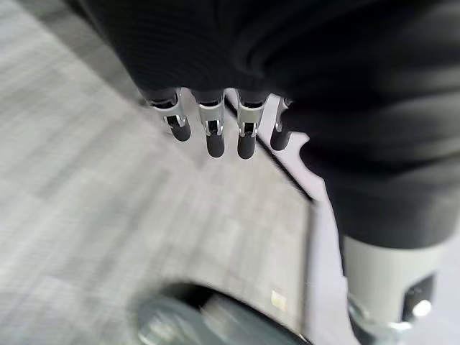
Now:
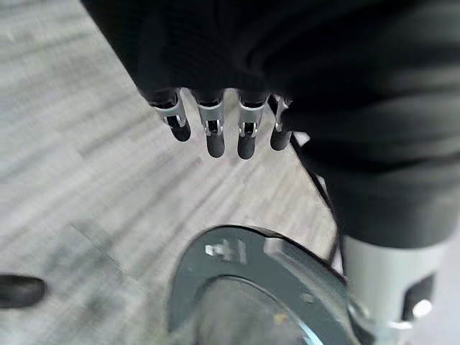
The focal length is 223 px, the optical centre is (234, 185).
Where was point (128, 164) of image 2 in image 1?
[83, 189]
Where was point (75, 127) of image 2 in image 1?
[11, 163]
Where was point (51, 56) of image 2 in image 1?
out of view
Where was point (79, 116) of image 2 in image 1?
[12, 149]
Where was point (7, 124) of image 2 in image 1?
out of view
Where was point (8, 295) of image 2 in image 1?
out of view
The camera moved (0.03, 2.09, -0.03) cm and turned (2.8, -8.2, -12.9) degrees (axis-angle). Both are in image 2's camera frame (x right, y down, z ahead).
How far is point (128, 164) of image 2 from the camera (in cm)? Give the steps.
Same point in image 1: (83, 189)
Lens distortion: small
Without the rotation = (83, 189) rotated by (-2.8, 8.2, 12.9) degrees = (127, 171)
Parallax in y = 171 - 164 = 7 px, too small to triangulate
Depth by eye ~ 60.0 cm
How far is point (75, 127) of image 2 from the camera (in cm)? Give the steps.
Same point in image 1: (11, 163)
Lens distortion: small
Without the rotation = (11, 163) rotated by (-2.8, 8.2, 12.9) degrees = (76, 136)
Parallax in y = 136 - 127 = 9 px, too small to triangulate
Depth by eye ~ 53.3 cm
